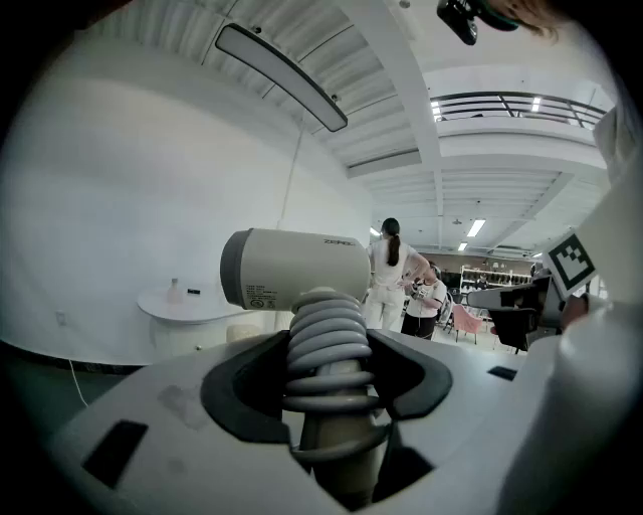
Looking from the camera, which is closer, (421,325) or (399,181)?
(421,325)

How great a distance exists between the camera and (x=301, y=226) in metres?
1.578

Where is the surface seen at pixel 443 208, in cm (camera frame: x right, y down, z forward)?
(247.4, -99.6, 257.5)

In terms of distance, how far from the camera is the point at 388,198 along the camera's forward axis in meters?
2.833

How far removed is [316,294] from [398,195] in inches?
123.83

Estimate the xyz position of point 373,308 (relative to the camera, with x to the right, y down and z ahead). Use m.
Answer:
(0.497, 0.513, 1.433)

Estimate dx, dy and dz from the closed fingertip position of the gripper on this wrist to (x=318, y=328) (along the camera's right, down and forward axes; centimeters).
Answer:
(-1.1, -0.8, -1.9)

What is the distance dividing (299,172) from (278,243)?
163.3 centimetres

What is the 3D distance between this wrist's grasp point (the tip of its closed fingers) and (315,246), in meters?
0.064

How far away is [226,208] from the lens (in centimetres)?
99.5

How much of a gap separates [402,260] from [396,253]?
0.091 meters

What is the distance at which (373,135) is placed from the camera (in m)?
1.407

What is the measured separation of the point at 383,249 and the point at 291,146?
140.5 centimetres

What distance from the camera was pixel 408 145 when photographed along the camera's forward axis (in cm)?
140.5

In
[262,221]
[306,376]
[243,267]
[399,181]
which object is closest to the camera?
[306,376]

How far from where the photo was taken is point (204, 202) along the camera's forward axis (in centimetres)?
86.7

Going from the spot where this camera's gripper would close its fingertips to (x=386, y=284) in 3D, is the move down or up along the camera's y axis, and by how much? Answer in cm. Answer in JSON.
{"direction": "down", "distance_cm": 21.0}

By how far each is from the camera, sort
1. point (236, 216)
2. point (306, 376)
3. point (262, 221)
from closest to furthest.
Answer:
point (306, 376) < point (236, 216) < point (262, 221)

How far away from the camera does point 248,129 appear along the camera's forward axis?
0.990 metres

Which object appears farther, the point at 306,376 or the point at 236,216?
the point at 236,216

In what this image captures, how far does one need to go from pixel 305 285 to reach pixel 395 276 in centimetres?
143.5

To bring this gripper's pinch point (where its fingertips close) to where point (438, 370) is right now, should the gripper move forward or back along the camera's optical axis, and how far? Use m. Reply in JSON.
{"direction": "back", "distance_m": 0.061}

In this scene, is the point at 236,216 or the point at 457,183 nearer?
the point at 236,216

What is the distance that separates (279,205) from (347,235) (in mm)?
1190

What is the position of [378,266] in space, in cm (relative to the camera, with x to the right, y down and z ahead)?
(53.6, 8.9, 143.3)

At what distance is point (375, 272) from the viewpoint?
1463 millimetres

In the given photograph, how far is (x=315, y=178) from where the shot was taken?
5.425ft
